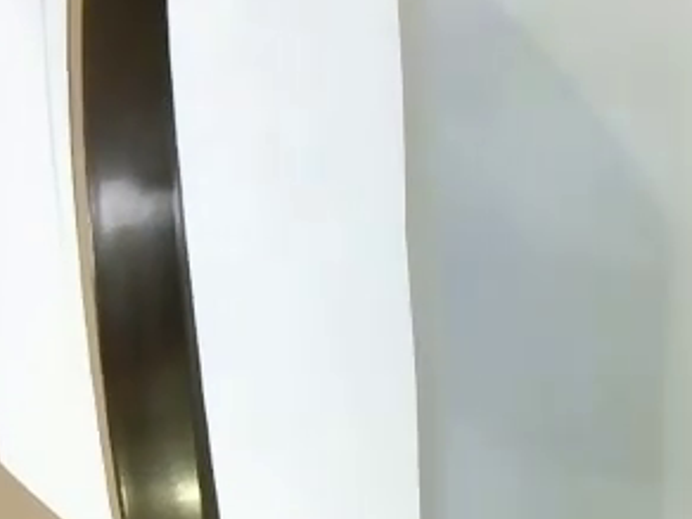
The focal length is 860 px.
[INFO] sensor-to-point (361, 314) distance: 21.3 cm
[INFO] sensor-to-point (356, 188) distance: 20.8 cm
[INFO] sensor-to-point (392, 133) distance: 19.6 cm
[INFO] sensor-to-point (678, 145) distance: 13.8 cm
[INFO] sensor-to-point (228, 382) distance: 26.8 cm
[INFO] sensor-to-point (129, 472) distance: 29.7 cm
